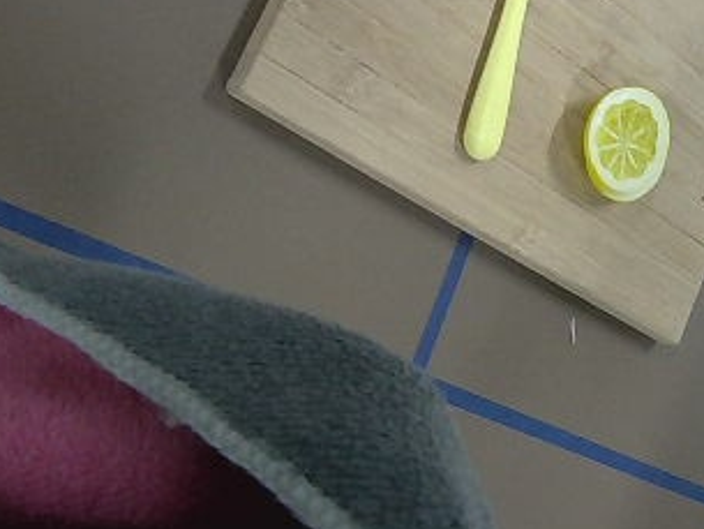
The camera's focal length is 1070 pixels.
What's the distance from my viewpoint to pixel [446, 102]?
About 52.9 cm.

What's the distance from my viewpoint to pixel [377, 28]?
About 50.3 cm.

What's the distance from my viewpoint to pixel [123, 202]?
About 47.0 cm.

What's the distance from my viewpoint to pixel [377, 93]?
About 50.9 cm.

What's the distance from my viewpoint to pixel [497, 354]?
About 58.9 cm.

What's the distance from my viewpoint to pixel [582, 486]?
About 63.6 cm.

